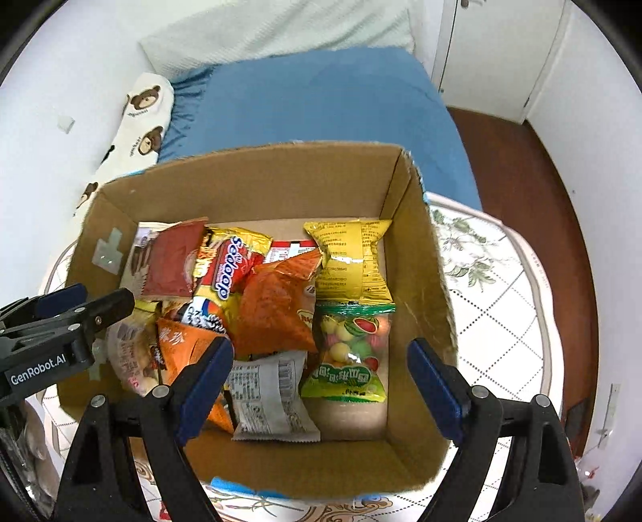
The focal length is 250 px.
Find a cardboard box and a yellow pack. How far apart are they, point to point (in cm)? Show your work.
Cardboard box: at (293, 180), depth ~ 21.8 cm
Yellow pack: at (351, 276), depth ~ 21.1 cm
Difference in the image plane ~ 10.2 cm
Depth difference = 21.8 - 21.1 = 0.7 cm
Total distance = sqrt(difference in the image plane**2 + depth difference**2) = sqrt(10.2**2 + 0.7**2) = 10.2 cm
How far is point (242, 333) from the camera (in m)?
0.191
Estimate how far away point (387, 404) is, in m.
0.207
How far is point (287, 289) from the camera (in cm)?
19.3
